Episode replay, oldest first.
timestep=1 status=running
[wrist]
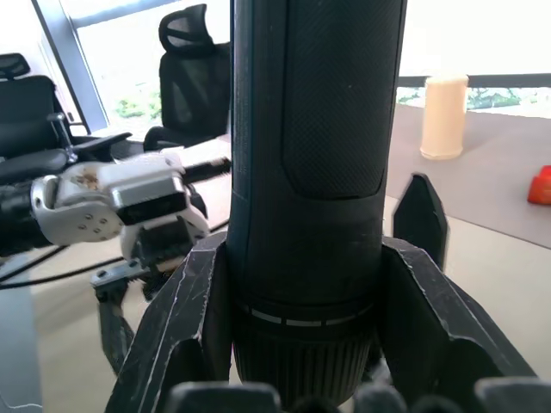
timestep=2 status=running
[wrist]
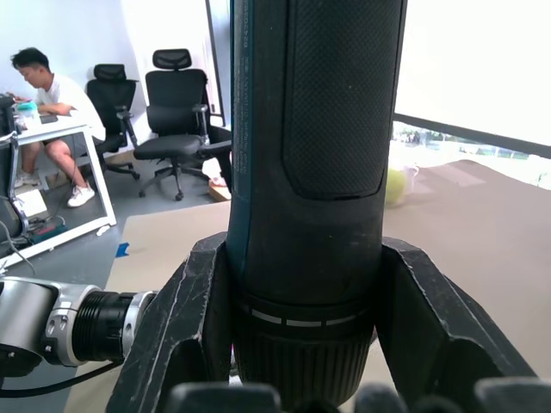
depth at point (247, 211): 7.1 cm
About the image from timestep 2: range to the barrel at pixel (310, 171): 6.5 cm
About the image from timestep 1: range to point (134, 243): 21.4 cm
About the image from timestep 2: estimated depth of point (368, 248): 7.4 cm
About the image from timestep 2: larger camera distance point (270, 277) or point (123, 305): point (123, 305)
